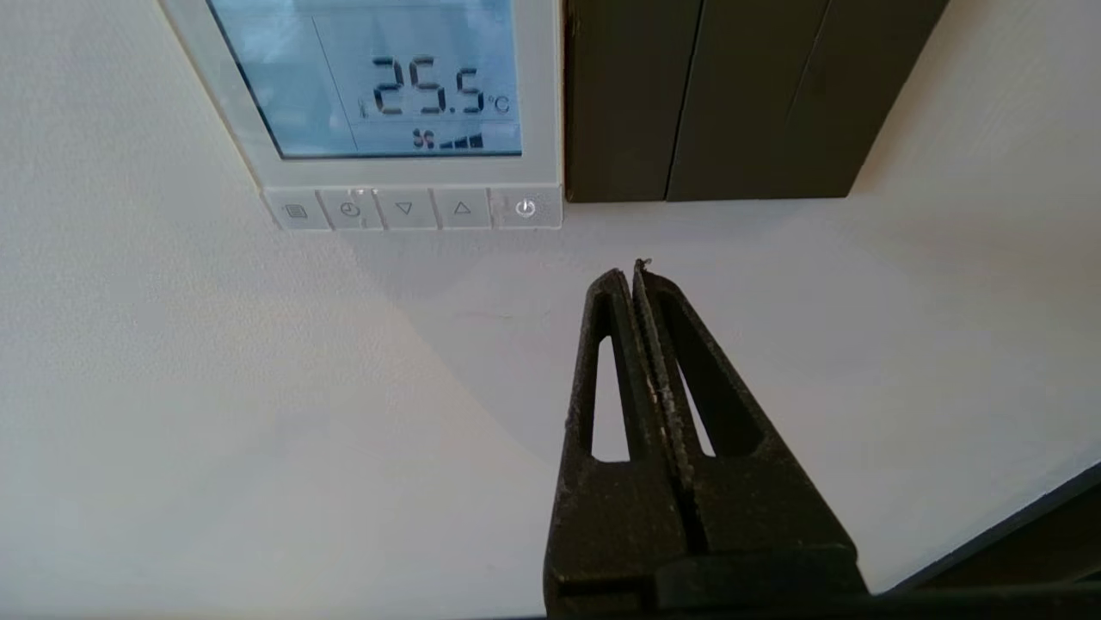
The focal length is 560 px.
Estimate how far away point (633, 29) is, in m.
0.125
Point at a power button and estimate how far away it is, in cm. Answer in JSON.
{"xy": [525, 207], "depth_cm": 15.7}
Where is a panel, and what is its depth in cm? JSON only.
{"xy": [539, 86], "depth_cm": 12.9}
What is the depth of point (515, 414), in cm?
29.7
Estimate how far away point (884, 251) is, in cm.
20.3
